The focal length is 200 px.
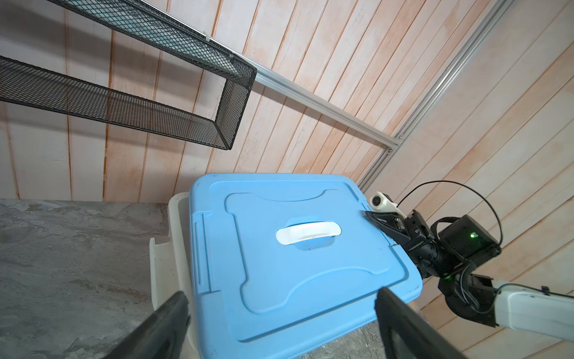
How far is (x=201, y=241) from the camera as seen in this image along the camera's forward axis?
24.3 centimetres

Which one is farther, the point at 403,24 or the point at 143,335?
the point at 403,24

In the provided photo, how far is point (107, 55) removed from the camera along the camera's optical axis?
330mm

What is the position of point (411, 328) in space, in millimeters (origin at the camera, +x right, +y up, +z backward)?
(44, -45, -68)

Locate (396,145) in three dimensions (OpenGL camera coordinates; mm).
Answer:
(477, 152, -830)

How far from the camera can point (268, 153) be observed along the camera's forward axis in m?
0.603

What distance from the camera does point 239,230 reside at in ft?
0.883

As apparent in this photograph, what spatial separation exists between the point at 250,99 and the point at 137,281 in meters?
0.422

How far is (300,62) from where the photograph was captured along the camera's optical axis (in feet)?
1.607

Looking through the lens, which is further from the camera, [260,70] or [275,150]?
[275,150]

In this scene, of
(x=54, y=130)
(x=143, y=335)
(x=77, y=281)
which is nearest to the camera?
(x=143, y=335)

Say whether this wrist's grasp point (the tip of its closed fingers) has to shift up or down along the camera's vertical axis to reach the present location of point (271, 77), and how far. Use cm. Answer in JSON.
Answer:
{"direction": "up", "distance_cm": 27.1}

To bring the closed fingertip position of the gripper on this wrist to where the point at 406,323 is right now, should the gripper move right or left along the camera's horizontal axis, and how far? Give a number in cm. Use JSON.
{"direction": "right", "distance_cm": 4.5}

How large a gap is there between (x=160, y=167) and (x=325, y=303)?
0.445m

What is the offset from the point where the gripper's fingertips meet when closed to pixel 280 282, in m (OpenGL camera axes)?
(0.001, -0.058, -0.146)

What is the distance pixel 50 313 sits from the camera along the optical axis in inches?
11.30

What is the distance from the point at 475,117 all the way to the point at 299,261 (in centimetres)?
81.8

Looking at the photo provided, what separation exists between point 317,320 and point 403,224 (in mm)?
246

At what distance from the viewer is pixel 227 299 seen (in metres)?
0.210

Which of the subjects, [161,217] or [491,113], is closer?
[161,217]

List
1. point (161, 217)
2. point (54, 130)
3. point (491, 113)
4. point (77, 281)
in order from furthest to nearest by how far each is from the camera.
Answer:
1. point (491, 113)
2. point (161, 217)
3. point (54, 130)
4. point (77, 281)

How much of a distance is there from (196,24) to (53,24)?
19.5cm

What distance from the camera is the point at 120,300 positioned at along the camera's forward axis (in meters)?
0.335

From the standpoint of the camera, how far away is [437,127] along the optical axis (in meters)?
0.756

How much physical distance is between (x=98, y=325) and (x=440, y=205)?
3.180ft

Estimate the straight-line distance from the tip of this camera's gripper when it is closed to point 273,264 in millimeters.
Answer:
165

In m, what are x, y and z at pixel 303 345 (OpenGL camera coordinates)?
(0.023, -0.152, -0.204)
